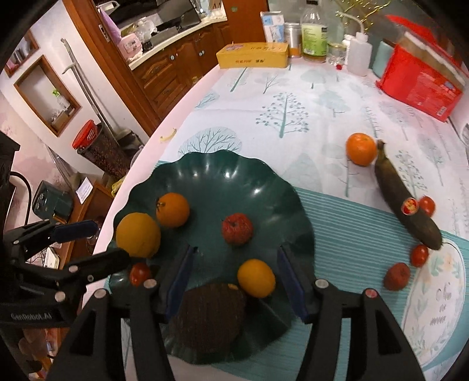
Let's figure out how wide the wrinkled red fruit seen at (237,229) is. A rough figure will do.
3cm
